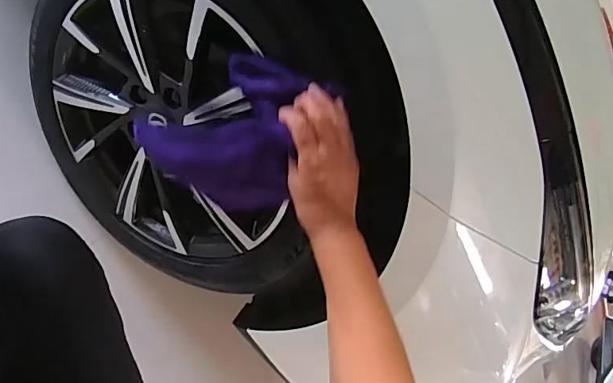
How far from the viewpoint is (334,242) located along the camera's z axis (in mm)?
522

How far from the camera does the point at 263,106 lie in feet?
1.832

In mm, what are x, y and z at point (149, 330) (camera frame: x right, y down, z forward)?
(-338, 300, 994)

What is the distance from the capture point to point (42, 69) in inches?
29.29

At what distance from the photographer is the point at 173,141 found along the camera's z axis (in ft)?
2.015

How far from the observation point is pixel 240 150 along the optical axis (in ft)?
1.925

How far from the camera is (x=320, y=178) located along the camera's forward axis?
1.697 ft

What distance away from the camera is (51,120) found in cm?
80.1

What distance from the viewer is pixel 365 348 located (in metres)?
0.442

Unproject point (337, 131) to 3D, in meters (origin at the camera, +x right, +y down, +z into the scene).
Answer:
(0.035, -0.065, 0.529)

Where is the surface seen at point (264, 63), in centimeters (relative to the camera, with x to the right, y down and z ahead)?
(-4.1, -14.8, 55.5)

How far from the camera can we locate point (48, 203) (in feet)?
3.131
